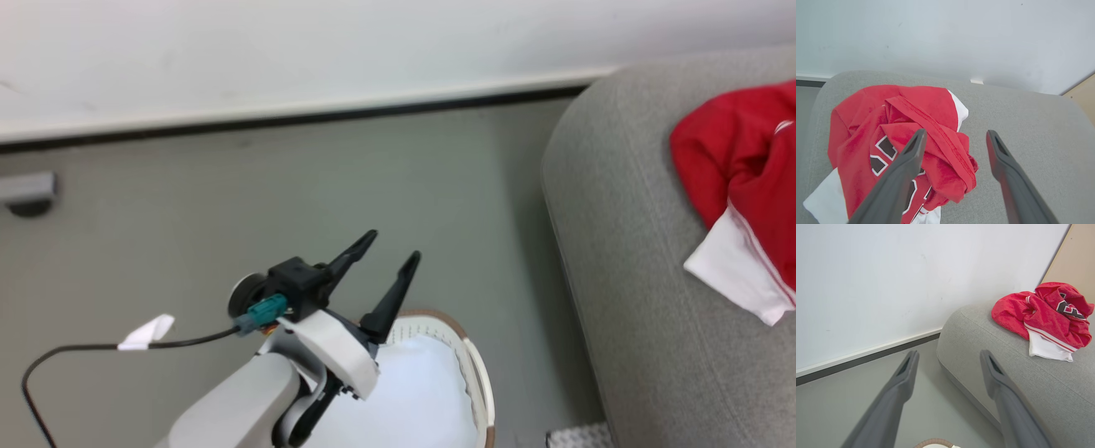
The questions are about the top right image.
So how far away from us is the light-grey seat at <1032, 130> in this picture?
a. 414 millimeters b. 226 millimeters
a
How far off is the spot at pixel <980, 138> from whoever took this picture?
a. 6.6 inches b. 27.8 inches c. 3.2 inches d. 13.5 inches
d
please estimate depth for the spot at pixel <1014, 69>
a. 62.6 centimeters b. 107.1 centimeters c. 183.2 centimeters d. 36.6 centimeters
a
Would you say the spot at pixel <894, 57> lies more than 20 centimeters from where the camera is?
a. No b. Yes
b
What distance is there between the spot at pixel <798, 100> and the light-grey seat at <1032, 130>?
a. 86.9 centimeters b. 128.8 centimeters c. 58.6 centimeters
a
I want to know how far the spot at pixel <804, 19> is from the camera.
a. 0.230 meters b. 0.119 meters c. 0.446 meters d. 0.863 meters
c
